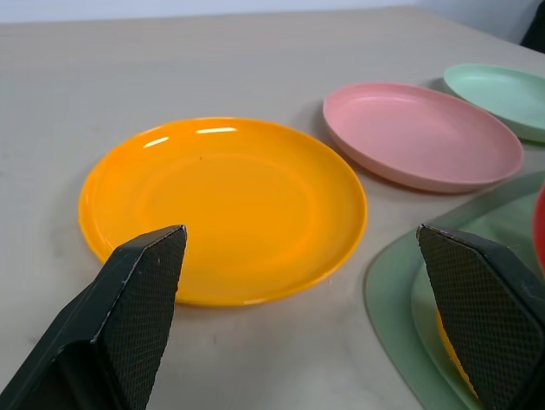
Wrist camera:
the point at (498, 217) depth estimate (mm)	264
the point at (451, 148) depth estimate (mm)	339
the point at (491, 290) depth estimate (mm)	69
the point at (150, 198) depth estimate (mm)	242
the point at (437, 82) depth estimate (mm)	468
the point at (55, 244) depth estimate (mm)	207
